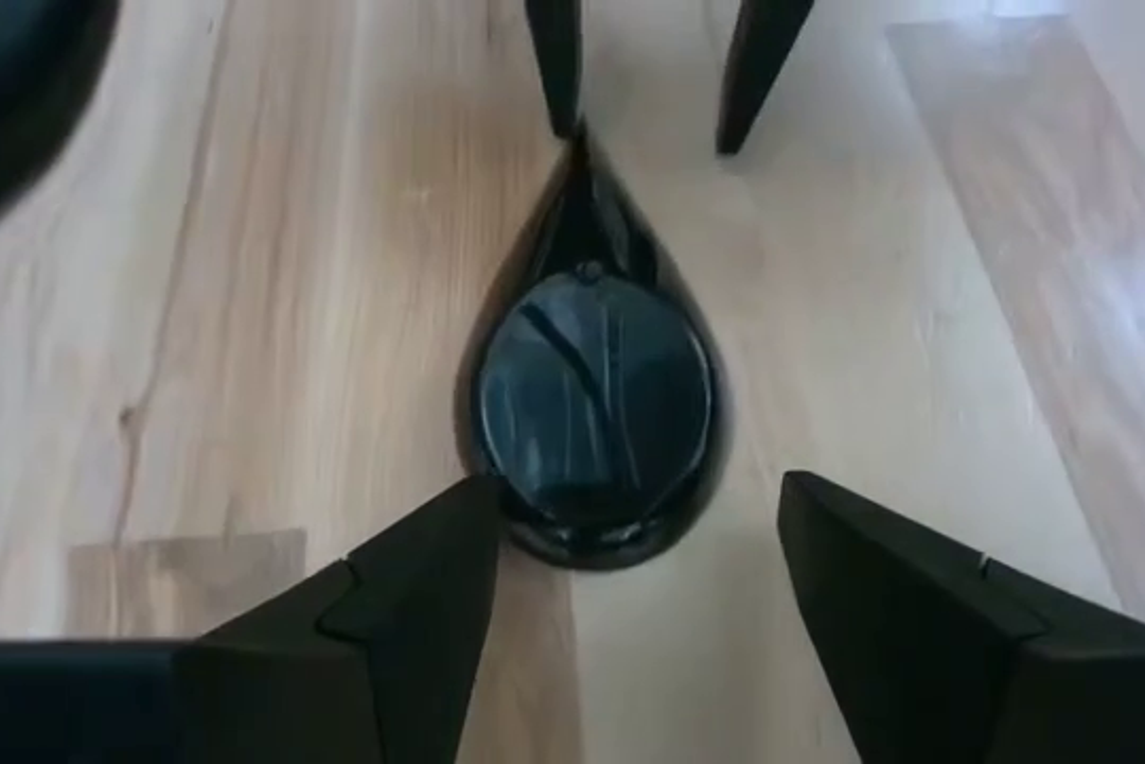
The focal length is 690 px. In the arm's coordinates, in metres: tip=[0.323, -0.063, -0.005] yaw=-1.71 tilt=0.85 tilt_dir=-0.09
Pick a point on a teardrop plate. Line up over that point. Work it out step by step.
Teardrop plate: pixel (592, 393)
Going straight down, the gripper lands at: (644, 508)
Gap right in the image ≈ -0.008 m
Gap up in the image ≈ 0.016 m
Image right, in the arm's axes = (cos(yaw), sin(yaw)) = (cos(-1.71), sin(-1.71)) = (-0.139, -0.990)
Image up, in the arm's axes = (-sin(yaw), cos(yaw)) = (0.990, -0.139)
Move = gap right · image right + gap up · image up = -0.008 · (-0.139, -0.990) + 0.016 · (0.990, -0.139) = (0.017, 0.006) m
Target = tip + move = (0.323, -0.063) + (0.017, 0.006) = (0.340, -0.057) m
Length of the move = √(0.017² + 0.006²) = 0.018 m
Already lined up (within 0.02 m)? 0.018 < 0.02, so yes
